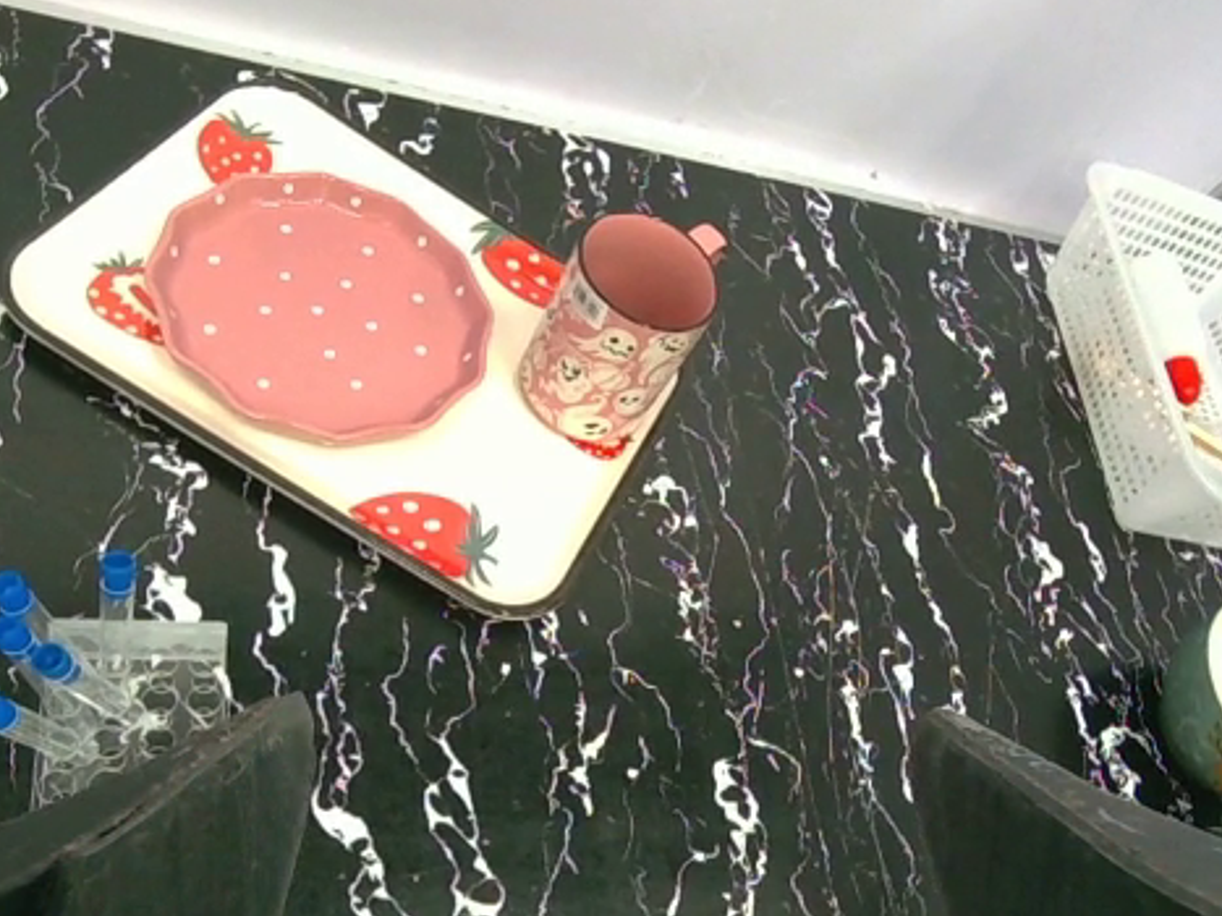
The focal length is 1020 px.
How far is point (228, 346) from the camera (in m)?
0.568
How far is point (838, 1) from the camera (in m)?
0.745
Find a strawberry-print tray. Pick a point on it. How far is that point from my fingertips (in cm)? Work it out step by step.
Where the fingertips would meet: pixel (618, 723), depth: about 14.9 cm
Strawberry-print tray: pixel (480, 501), depth: about 59.9 cm
Forward = object depth - fingertip depth = 59.9 - 14.9 = 45.0 cm
Right of the fingertips: about -8.7 cm
Down from the fingertips: about -7.2 cm
Total distance = sqrt(forward^2 + right^2 + down^2) = sqrt(45.0^2 + (-8.7)^2 + (-7.2)^2) = 46.4 cm
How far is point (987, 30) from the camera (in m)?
0.789
